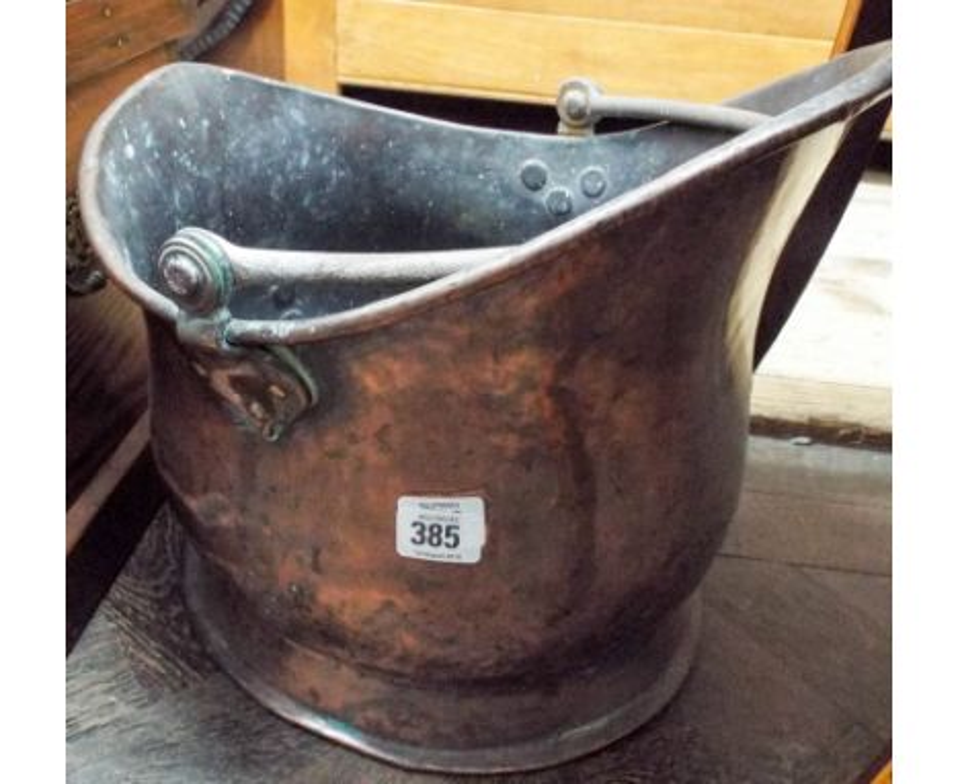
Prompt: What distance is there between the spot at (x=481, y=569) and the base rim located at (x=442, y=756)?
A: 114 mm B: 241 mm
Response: A: 114 mm

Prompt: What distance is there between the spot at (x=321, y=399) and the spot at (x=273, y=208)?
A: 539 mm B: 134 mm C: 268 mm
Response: C: 268 mm

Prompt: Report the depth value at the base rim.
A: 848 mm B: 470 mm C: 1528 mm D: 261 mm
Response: A: 848 mm

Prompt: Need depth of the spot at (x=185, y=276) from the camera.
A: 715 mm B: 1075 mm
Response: A: 715 mm

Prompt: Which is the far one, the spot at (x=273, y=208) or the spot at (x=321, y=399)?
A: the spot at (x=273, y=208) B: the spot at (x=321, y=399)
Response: A: the spot at (x=273, y=208)

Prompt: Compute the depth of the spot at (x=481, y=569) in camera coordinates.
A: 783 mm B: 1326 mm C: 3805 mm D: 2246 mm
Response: A: 783 mm

